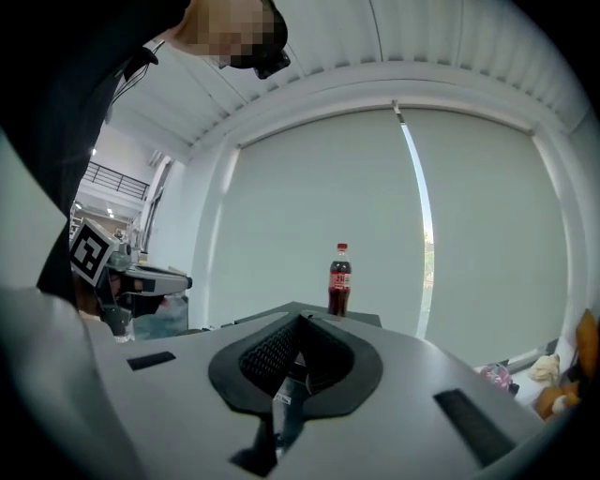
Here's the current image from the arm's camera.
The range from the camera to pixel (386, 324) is 62.0cm.
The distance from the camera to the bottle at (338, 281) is 34.2cm.
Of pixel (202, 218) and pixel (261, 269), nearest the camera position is pixel (261, 269).
